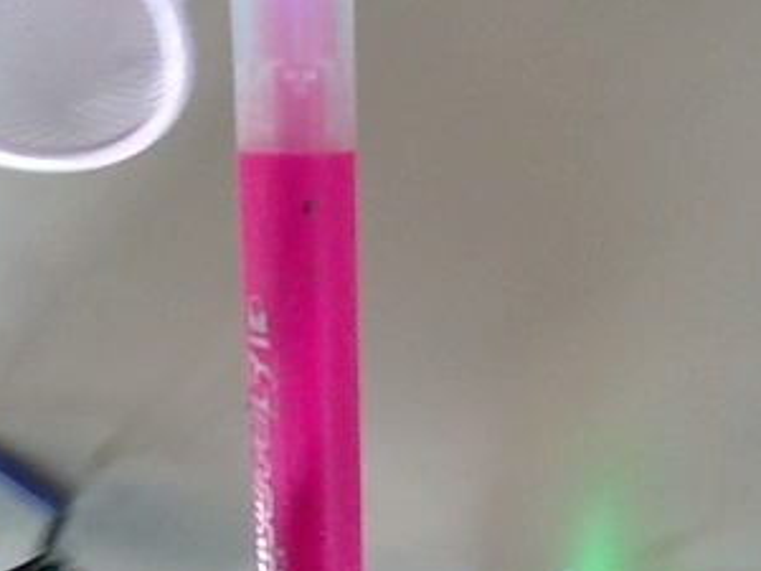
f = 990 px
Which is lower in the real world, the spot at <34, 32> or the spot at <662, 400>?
the spot at <662, 400>
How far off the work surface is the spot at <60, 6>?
about 5.9 cm
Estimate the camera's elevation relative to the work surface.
about 26.4 cm
